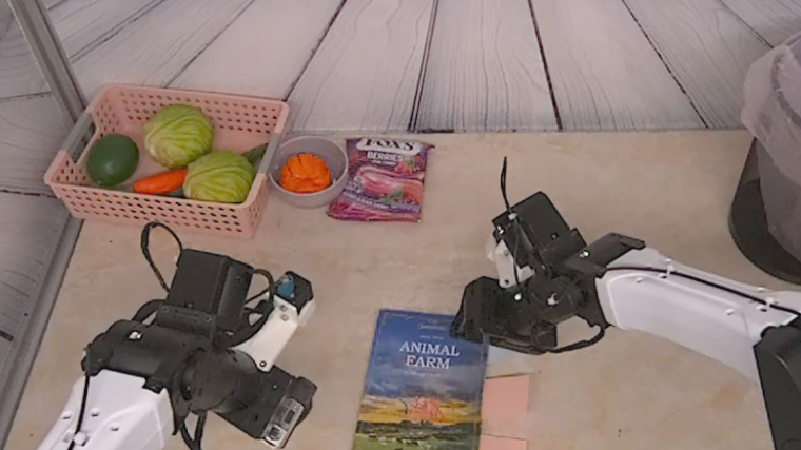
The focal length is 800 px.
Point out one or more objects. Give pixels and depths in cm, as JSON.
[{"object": "orange carrot", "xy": [160, 181], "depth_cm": 115.0}, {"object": "pink plastic basket", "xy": [239, 124], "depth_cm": 121.5}, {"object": "purple snack packet", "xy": [381, 180], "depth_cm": 114.8}, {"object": "small bowl with orange food", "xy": [305, 170], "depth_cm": 110.2}, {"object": "dark green avocado", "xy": [112, 157], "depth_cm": 115.8}]
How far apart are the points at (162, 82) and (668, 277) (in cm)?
84.6
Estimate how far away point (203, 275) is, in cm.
65.1
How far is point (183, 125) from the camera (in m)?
1.150
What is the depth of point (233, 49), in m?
1.151
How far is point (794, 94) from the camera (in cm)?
92.4
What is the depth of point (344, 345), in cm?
100.3
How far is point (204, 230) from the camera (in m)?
1.098
